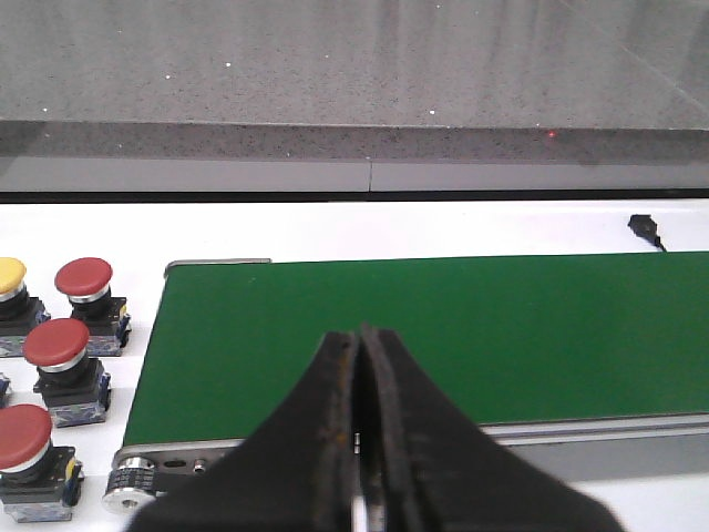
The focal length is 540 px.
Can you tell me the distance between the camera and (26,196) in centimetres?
58.7

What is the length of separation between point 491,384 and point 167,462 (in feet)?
0.640

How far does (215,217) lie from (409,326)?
0.286m

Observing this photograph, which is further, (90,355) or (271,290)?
(90,355)

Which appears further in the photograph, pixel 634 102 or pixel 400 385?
pixel 634 102

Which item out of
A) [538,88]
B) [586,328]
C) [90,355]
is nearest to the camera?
[586,328]

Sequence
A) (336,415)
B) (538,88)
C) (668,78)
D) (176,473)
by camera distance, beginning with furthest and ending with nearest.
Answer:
(668,78) → (538,88) → (176,473) → (336,415)

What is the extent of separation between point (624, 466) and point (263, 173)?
1.386 ft

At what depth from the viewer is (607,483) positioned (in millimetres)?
365

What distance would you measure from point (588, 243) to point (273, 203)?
34.0 centimetres

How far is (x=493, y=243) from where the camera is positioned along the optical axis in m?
0.565

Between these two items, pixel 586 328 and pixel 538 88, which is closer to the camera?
pixel 586 328

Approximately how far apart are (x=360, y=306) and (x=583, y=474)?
0.604 feet

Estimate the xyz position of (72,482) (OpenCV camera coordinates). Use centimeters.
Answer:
(-17.1, 14.6, 33.1)

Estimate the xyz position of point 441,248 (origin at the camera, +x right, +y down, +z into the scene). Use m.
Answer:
(0.088, 0.008, 0.555)

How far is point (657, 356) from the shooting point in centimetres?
36.4

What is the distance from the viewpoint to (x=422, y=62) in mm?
698

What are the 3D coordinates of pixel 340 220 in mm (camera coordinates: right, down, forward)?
(-16, -23, 585)

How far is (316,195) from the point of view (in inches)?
24.28

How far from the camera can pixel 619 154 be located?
0.592 meters

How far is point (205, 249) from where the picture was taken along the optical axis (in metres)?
0.536

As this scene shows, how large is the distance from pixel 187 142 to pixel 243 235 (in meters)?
0.109

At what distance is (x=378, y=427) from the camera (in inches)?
3.57
